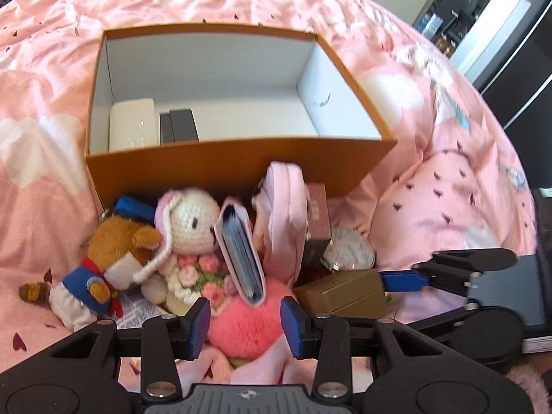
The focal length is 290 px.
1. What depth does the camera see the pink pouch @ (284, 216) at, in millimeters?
It's roughly 206 mm from the lens.
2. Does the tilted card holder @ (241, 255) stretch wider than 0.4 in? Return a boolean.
true
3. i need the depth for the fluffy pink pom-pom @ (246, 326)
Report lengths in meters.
Depth: 0.213 m.
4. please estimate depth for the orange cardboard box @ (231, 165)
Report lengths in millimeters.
The orange cardboard box @ (231, 165) sits about 243 mm away.
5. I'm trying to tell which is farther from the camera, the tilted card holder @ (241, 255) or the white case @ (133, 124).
The white case is deeper.
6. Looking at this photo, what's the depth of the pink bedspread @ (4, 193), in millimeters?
Somewhere near 194 mm.
